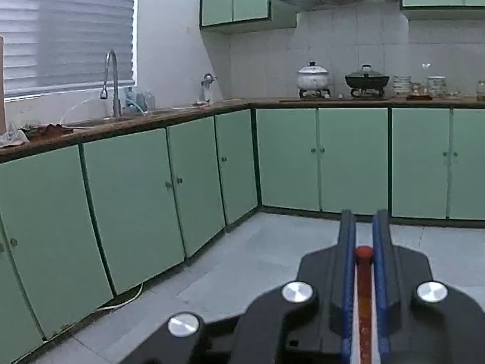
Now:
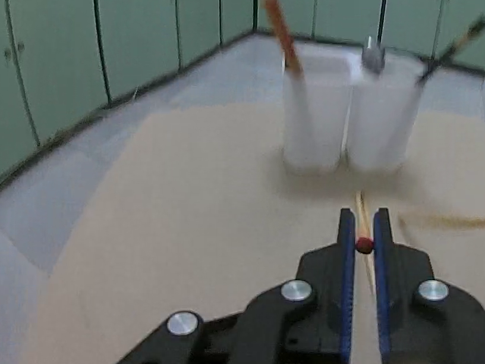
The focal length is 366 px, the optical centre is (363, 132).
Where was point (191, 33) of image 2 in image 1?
[193, 222]
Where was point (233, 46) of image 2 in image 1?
[240, 227]
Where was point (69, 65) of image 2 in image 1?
[67, 262]
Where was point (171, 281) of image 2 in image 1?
out of view
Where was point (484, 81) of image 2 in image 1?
out of view
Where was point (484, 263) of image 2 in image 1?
out of view
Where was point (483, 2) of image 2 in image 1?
out of view
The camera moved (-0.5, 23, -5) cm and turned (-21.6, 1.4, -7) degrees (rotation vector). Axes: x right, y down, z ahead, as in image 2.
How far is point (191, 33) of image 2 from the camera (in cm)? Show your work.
In image 1: (193, 222)
Lens distortion: too large to triangulate
Depth ≈ 180.6 cm
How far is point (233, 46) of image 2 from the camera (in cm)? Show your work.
In image 1: (240, 227)
Lens distortion: too large to triangulate
Depth ≈ 227.5 cm
